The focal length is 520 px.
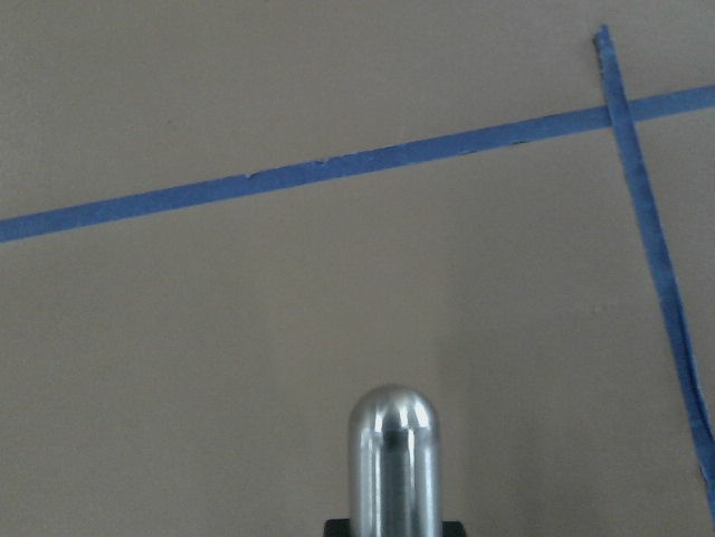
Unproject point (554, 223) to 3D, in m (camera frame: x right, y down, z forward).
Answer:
(0.085, -0.021, 0.226)

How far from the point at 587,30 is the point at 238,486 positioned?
0.249 m

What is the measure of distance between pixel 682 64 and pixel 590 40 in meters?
0.043

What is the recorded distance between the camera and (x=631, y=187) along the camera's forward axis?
0.743 ft

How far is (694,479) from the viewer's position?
0.712 ft

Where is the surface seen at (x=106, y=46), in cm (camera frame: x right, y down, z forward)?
(-11.2, -10.0, 23.0)

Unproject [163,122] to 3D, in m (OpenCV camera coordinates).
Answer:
(-0.085, -0.065, 0.228)

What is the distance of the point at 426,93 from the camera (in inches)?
9.05

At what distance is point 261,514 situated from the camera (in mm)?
213

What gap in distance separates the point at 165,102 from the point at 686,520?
0.285m

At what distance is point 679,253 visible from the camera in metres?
0.225

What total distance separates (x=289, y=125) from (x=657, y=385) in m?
0.193

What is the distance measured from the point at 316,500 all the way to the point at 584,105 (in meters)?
0.205

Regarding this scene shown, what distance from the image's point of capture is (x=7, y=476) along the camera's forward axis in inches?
8.46

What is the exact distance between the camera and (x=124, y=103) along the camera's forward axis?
0.748 feet

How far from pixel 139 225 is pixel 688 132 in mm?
245

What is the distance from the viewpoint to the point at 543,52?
232 mm

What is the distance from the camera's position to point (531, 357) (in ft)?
0.724
